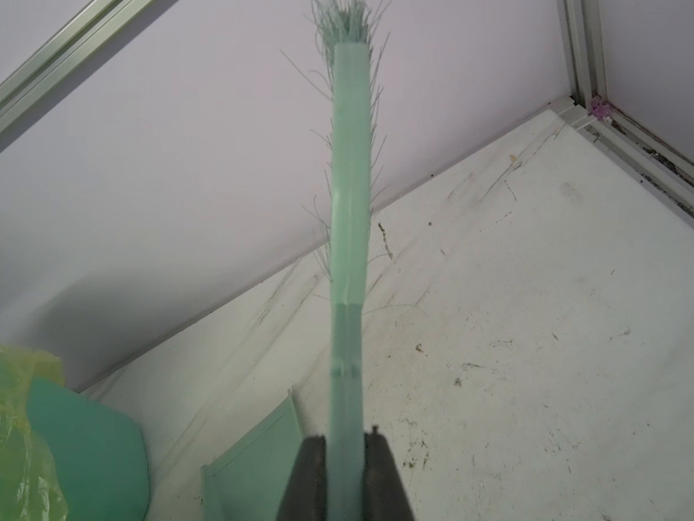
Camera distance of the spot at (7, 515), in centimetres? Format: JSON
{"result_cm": 38.2}
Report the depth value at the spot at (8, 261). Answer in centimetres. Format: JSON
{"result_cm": 57.0}
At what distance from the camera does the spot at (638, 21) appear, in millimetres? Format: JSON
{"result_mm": 405}
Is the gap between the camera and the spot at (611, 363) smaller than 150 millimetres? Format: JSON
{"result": false}
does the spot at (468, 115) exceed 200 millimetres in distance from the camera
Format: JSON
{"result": true}
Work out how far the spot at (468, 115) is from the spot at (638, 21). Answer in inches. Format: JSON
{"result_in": 8.0}
